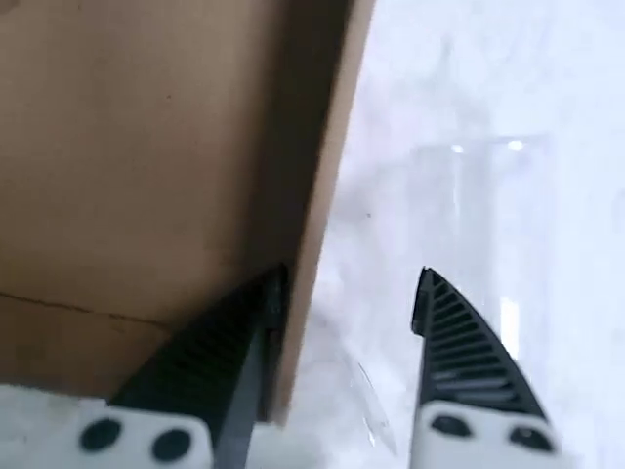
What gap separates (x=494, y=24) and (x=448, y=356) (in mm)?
123

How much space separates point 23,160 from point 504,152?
0.545 feet

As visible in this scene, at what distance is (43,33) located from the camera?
14.3 centimetres

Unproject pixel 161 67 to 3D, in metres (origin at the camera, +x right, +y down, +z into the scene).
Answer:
(-0.053, -0.055, 0.146)

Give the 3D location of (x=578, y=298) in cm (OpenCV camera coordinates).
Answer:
(9.8, 2.4, 16.9)

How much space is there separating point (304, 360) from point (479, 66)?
126mm

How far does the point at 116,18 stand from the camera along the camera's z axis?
0.471 feet

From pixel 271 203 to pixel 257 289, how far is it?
0.121 feet

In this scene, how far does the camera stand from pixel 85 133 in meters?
0.146

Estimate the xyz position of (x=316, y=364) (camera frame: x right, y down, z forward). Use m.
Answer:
(-0.002, 0.050, 0.170)

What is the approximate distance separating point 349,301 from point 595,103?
116 millimetres

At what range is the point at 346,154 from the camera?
0.162 meters

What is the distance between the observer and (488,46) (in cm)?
15.8

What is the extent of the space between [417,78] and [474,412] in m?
0.119

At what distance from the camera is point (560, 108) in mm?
161

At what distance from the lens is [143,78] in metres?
0.146

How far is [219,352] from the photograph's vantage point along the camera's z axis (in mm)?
98

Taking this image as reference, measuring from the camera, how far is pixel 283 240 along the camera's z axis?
0.492 ft
